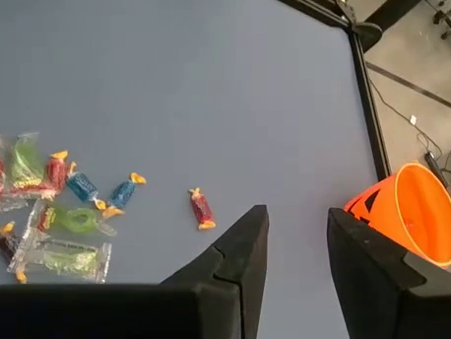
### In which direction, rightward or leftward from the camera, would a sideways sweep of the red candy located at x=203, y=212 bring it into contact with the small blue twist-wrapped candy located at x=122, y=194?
leftward

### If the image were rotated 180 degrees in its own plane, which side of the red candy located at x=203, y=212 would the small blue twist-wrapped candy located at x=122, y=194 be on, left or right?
right

